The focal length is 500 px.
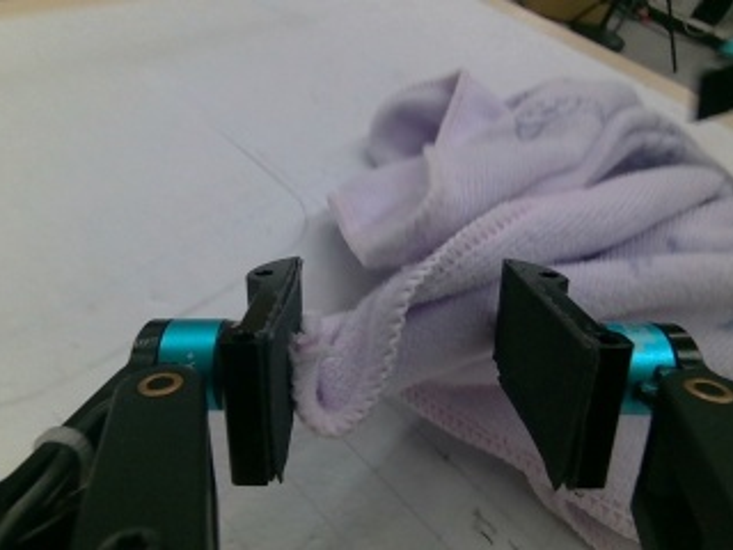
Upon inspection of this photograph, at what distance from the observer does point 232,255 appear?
18.9cm

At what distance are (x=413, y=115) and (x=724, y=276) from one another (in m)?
0.149

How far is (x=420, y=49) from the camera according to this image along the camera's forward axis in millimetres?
354

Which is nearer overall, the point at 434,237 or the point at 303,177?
the point at 434,237

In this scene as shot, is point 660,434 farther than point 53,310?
No

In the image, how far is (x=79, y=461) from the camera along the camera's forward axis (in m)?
0.060

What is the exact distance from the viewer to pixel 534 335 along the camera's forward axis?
0.286 feet

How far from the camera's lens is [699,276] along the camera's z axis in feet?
0.363

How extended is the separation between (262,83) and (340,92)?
0.147 ft

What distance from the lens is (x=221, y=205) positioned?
0.677ft

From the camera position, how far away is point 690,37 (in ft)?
8.636

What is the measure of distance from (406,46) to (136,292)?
27.2cm

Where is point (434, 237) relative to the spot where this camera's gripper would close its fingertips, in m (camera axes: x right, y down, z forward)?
(0.013, -0.018, 0.029)

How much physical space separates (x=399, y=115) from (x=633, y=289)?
0.148 m

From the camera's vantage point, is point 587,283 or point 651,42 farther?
point 651,42

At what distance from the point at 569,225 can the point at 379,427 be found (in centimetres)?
8.2

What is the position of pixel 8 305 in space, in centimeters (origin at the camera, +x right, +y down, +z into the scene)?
(-11.5, 1.0, 15.5)

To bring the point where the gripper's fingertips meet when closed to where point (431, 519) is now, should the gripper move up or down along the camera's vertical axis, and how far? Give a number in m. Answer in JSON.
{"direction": "down", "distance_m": 0.061}

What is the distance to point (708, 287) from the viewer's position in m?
0.110

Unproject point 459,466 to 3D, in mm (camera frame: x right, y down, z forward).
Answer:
(28, 58, 152)

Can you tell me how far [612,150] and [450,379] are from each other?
0.098m

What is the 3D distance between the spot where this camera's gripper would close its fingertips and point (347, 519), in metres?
0.064

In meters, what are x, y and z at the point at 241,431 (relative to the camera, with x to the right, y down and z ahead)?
(-0.019, 0.023, 0.073)

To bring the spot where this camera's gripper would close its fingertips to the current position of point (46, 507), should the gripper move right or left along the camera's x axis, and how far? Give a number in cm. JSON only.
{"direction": "left", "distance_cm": 4.2}

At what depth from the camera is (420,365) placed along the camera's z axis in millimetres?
112

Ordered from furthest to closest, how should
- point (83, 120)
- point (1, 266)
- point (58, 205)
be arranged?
point (83, 120) → point (58, 205) → point (1, 266)

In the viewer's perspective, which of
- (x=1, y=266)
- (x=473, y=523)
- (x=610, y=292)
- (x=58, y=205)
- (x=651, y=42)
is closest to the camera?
(x=610, y=292)
